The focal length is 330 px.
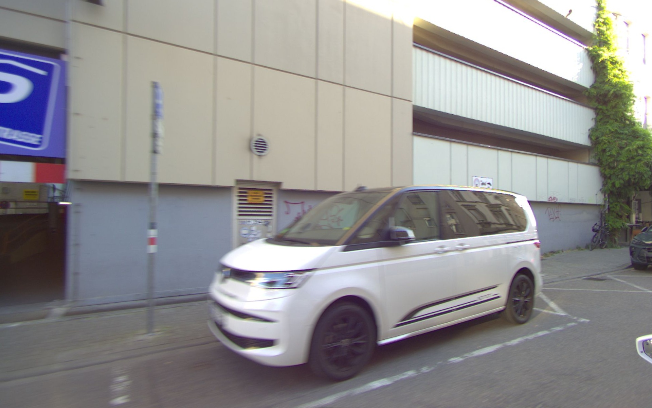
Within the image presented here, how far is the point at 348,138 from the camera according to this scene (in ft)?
26.1

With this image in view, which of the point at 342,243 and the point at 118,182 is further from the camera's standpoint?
the point at 118,182

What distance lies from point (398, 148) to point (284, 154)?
10.5 feet

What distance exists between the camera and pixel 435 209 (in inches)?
158

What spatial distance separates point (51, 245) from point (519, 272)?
1537 cm

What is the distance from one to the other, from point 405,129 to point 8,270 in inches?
411

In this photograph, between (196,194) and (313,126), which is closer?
(196,194)

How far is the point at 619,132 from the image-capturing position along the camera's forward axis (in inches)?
559

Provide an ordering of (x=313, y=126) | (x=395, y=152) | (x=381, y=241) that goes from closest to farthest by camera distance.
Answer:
1. (x=381, y=241)
2. (x=313, y=126)
3. (x=395, y=152)

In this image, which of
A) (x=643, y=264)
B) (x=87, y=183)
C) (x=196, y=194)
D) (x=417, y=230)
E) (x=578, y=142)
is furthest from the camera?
(x=578, y=142)

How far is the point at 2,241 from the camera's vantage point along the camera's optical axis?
36.2ft

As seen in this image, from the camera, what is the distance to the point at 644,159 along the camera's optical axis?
44.4 feet

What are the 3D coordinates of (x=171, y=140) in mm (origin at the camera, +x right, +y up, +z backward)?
(-2807, 1139, -6002)

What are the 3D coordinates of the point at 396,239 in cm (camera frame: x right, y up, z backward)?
(70, -33, -345)

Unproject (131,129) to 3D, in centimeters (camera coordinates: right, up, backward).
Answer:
(-335, 125, -568)

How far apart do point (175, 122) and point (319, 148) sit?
117 inches

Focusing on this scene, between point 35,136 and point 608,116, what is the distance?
62.9 ft

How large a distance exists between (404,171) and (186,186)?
17.6ft

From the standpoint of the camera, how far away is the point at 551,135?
42.7ft

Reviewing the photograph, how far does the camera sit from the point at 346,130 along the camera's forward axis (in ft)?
26.1

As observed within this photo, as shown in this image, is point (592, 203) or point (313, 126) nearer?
point (313, 126)

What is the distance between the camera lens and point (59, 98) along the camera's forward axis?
529cm

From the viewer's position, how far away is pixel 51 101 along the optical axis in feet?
17.2
